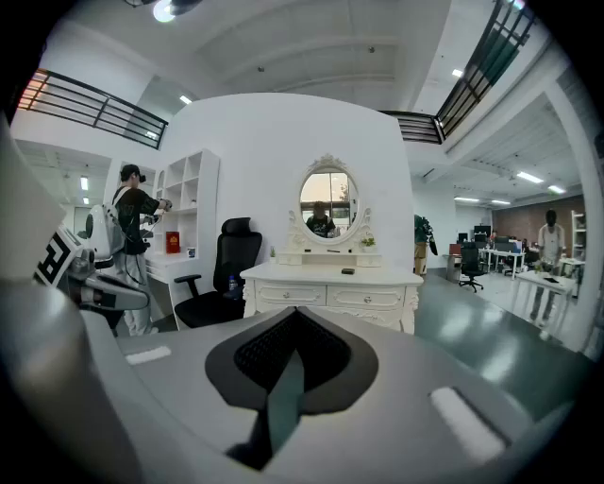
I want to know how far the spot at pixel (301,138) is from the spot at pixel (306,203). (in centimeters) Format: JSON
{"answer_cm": 62.3}
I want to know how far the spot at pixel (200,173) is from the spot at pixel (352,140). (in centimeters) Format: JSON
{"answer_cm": 147.8}
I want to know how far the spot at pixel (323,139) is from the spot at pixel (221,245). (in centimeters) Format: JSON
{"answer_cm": 136.2}
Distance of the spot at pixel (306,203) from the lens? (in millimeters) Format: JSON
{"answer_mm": 1141}
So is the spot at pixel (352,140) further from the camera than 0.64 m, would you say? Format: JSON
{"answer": true}
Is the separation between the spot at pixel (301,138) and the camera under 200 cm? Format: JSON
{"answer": true}
